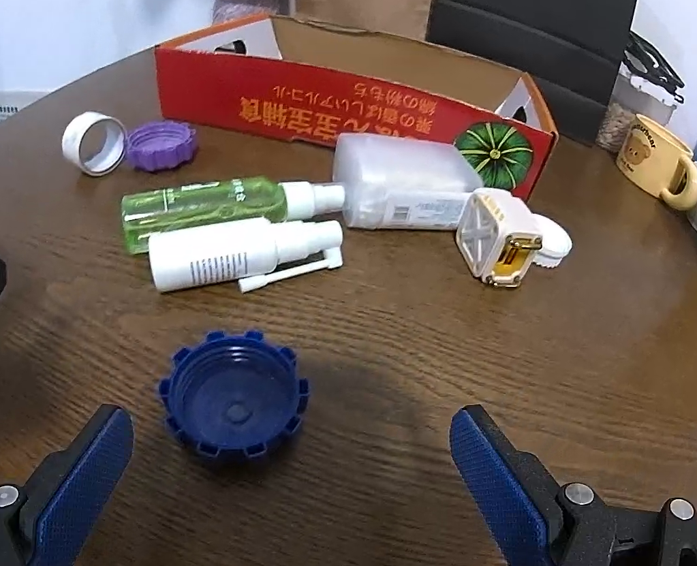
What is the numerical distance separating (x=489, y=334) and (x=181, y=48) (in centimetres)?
33.9

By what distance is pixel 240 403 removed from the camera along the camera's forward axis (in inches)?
6.05

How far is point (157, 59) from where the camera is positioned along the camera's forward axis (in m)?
0.29

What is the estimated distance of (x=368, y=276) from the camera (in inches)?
8.77

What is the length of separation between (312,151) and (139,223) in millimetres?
164

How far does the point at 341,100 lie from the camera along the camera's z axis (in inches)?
11.04

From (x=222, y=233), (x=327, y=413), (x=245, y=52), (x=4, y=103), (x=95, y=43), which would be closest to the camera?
(x=327, y=413)

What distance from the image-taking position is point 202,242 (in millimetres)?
183

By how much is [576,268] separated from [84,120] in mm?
356

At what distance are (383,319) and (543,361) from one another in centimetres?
8.8

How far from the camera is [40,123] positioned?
1.036 feet

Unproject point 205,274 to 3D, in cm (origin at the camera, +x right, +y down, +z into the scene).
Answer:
(-6.6, -0.4, 18.5)

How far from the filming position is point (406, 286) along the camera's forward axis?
0.22 m

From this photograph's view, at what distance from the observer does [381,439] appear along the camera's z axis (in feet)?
0.51

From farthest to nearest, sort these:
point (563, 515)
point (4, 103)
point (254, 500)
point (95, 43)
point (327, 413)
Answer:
1. point (4, 103)
2. point (95, 43)
3. point (327, 413)
4. point (254, 500)
5. point (563, 515)

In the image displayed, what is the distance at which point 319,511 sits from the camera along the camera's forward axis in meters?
0.13

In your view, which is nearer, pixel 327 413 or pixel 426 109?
pixel 327 413

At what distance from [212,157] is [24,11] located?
0.92m

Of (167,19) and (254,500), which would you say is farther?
(167,19)

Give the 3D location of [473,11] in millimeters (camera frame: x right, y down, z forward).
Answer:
(167, -332, 424)

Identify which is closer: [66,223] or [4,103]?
[66,223]

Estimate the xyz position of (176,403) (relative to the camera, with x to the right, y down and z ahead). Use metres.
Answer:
(-0.060, 0.043, 0.135)
